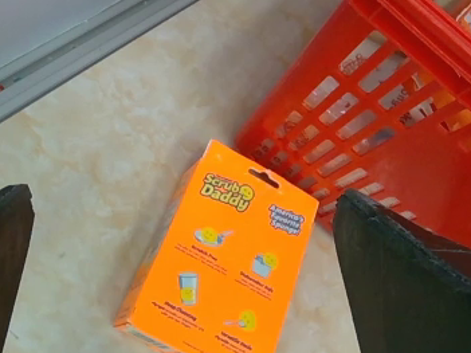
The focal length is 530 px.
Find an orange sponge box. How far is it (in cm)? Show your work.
Location: (222, 261)
Edge pixels: (164, 234), (291, 297)
Apparent size = sqrt((291 - 164)^2 + (297 - 234)^2) = 142 px
True size: about 10.3 cm
Depth = focal length * true size / apparent size = 530 * 10.3 / 142 = 38.4 cm
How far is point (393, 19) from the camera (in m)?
0.242
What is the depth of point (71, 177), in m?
0.399
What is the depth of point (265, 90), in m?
0.496
